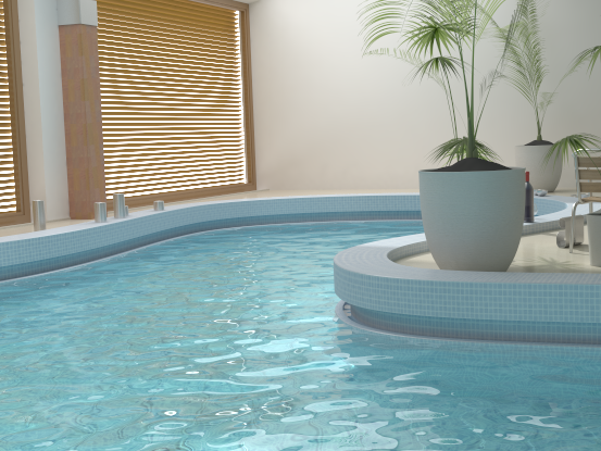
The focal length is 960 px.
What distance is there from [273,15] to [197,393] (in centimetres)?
1179

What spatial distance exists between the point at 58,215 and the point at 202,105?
428 cm

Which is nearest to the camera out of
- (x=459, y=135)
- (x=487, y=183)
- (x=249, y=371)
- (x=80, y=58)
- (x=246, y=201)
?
(x=249, y=371)

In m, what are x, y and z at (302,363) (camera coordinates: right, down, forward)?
(0.01, 0.69, 4.88)

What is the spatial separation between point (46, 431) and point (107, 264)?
5.27m

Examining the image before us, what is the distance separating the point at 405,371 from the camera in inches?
182

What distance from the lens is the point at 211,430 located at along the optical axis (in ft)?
12.6

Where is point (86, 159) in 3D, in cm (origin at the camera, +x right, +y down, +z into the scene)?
(-240, -75, 1116)

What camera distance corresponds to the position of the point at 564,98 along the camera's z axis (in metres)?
13.6

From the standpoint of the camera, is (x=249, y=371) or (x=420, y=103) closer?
(x=249, y=371)

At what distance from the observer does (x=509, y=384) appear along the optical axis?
14.0 ft

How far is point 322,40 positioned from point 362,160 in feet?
6.51

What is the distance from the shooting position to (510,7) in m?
13.8

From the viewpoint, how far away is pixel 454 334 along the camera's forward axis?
5289mm

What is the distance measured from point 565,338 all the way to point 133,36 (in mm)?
9542

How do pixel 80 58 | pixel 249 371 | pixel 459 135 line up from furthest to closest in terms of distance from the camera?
pixel 459 135, pixel 80 58, pixel 249 371

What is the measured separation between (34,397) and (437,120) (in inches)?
423

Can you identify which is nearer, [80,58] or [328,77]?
[80,58]

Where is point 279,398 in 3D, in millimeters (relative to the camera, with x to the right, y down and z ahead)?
(-87, 757, 4260)

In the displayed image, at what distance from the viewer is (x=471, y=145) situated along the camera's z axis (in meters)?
5.85

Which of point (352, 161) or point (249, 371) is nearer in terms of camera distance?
point (249, 371)

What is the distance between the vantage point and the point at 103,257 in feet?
31.9

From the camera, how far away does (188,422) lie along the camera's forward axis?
3.98 metres
